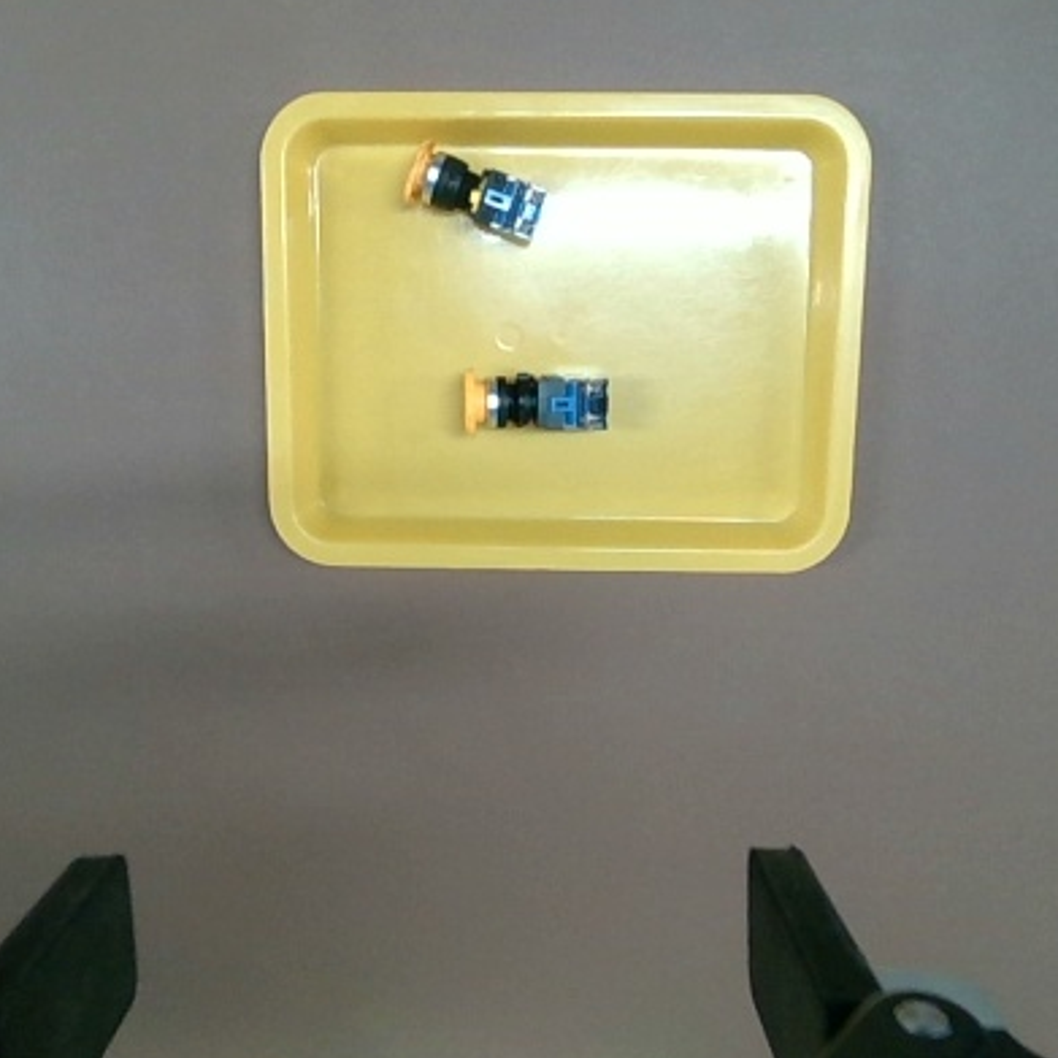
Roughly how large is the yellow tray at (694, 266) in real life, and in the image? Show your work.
Actual span ≈ 33.3 cm
Opposite edges: (267, 328), (859, 334)
Span in pixels = √((859 - 267)² + (334 - 328)²) = 592 px
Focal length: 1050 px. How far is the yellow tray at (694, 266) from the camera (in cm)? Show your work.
Depth = focal length · actual span / span in pixels = 1050 · 33.3 / 592 = 59.1 cm
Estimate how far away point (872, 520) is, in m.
0.62
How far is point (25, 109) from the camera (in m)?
0.60
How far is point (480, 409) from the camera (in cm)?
59.7
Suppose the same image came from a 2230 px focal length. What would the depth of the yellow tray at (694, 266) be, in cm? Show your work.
Depth = focal length · actual span / span in pixels = 2230 · 33.3 / 592 = 125.4 cm
